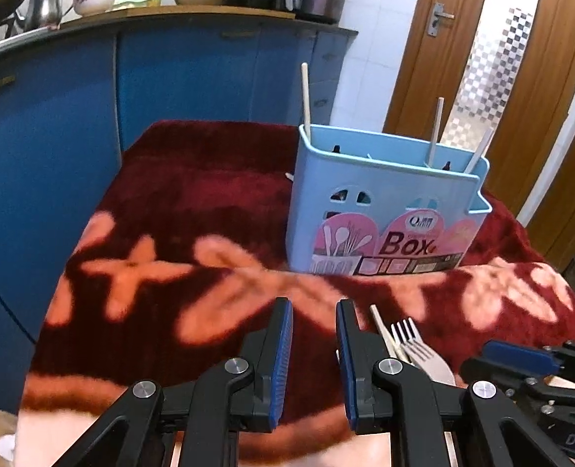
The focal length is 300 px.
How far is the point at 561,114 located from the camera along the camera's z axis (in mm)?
921

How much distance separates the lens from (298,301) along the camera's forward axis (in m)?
0.233

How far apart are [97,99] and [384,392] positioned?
0.609 metres

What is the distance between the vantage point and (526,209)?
1.231 metres

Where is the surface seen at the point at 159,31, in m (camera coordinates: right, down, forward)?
(-0.272, -0.405, 0.481)

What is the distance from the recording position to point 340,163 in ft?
0.659

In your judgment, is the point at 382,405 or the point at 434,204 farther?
the point at 434,204

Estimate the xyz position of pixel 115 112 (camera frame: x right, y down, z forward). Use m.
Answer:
(-0.346, -0.234, 0.503)

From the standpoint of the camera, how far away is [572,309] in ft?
0.799

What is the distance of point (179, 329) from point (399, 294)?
18.2 cm

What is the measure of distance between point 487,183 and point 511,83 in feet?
1.794

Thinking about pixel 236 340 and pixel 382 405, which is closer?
pixel 382 405

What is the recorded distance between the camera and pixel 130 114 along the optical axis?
1.754 feet

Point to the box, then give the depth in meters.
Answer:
[383,207], 0.223 meters

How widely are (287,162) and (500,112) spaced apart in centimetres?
132.7

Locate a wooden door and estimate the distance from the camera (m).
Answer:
(512, 39), 0.895 m

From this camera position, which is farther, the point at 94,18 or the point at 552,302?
the point at 94,18

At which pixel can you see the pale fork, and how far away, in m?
[415,345], 0.204 m

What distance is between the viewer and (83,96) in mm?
415

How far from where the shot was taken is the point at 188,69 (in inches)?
24.15
